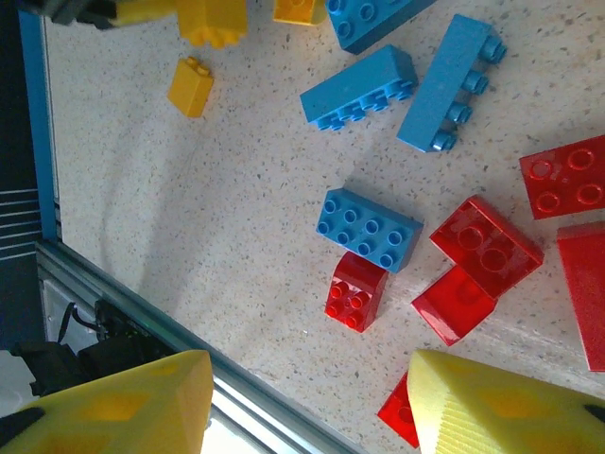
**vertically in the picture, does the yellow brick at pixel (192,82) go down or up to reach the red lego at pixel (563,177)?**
Down

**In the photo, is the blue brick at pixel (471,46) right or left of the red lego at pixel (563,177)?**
Left

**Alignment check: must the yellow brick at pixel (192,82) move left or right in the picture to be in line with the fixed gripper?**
Right

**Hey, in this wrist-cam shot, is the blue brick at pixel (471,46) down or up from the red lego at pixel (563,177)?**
Up

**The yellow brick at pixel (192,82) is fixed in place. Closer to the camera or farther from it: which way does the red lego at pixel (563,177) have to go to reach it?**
Farther

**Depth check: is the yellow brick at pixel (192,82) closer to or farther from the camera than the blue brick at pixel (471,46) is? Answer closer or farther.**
Farther

